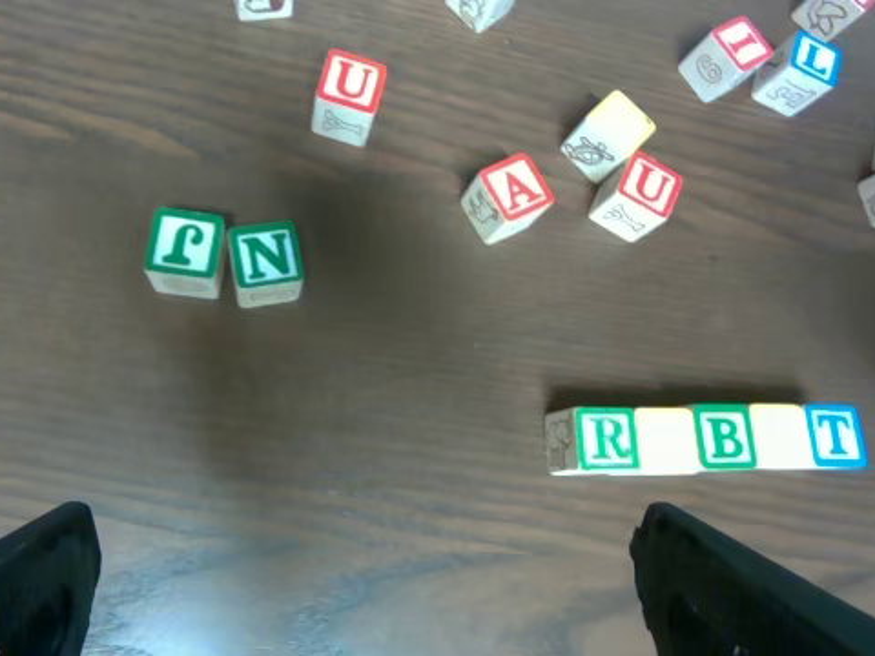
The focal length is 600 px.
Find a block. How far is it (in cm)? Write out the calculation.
Position in the image: (185, 246)
Endpoints: (148, 248), (222, 258)
Size in the image = sqrt((222 - 148)^2 + (258 - 248)^2) = 75 px
Real size: about 3.1 cm
Depth = focal length * real size / size in the image = 600 * 3.1 / 75 = 24.8 cm
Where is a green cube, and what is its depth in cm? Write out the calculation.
Position in the image: (267, 245)
Endpoints: (232, 269), (300, 258)
Size in the image = sqrt((300 - 232)^2 + (269 - 258)^2) = 69 px
Real size: about 3.0 cm
Depth = focal length * real size / size in the image = 600 * 3.0 / 69 = 26.1 cm
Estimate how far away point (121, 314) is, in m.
0.273
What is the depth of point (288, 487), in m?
0.266
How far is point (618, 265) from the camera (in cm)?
32.1
